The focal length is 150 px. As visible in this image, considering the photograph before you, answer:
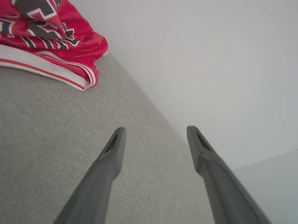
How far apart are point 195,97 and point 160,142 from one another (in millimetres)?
317

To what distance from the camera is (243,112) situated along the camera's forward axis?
0.608 metres

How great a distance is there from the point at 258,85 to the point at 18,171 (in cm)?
67.9

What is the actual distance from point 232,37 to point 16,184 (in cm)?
59.5

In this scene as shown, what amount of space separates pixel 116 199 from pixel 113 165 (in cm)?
16.0

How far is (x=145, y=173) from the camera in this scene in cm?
27.2

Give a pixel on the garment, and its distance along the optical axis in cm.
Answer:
(37, 34), 18.4 cm

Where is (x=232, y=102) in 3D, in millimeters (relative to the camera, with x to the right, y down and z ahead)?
(334, -37, 591)

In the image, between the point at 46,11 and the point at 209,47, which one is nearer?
the point at 46,11

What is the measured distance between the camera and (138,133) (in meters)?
0.311

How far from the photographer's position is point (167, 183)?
0.306m

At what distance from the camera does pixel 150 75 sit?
0.582 metres

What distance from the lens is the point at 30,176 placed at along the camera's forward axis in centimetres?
15.4

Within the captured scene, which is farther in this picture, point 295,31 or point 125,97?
point 295,31

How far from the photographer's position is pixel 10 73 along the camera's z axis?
0.183 meters

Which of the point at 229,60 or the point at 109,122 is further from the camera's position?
the point at 229,60

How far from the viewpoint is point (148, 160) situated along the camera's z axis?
294mm

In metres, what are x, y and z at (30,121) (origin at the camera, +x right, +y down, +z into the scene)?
(-0.134, 0.010, 0.177)
